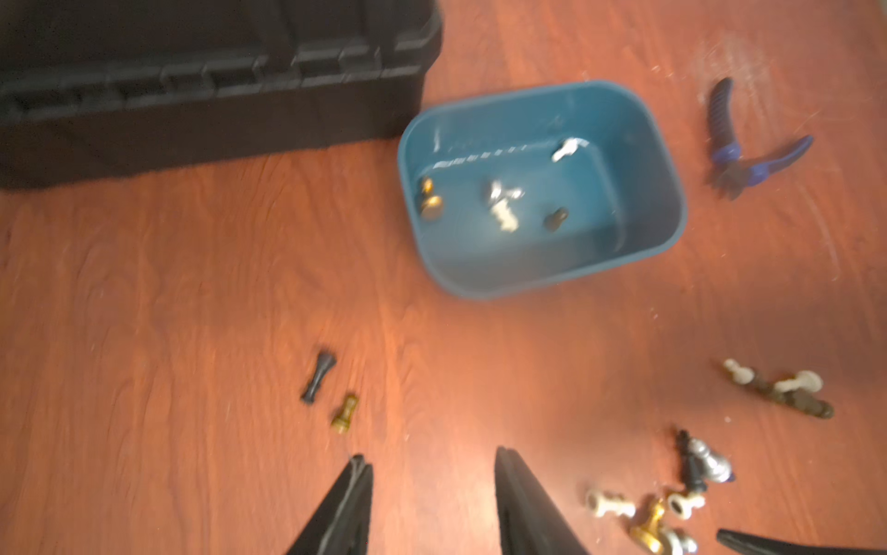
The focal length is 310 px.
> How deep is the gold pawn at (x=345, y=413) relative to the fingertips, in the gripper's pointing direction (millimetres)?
129 millimetres in the pointing direction.
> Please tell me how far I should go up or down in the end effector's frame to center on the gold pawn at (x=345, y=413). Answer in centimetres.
It's 13.0 centimetres down.
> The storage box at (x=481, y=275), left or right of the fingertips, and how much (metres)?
Something like 0.043 metres right.
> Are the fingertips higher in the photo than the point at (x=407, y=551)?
Yes.
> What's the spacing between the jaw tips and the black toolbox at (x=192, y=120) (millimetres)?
Approximately 306 millimetres.
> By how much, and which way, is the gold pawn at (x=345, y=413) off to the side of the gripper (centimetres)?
Just about 8.1 centimetres left.
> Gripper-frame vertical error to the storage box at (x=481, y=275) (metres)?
Go 0.048 metres down.
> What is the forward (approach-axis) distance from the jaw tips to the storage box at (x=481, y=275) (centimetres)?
About 21.6 centimetres along the axis.
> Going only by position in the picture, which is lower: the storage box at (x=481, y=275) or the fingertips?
The fingertips are lower in the picture.
